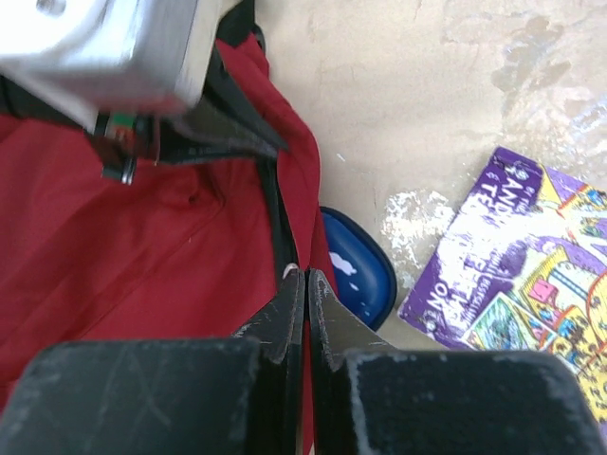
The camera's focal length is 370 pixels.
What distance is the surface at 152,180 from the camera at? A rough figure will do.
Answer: around 26 centimetres
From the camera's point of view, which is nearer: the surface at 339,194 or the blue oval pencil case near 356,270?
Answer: the blue oval pencil case near 356,270
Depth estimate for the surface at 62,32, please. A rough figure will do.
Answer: around 9 centimetres
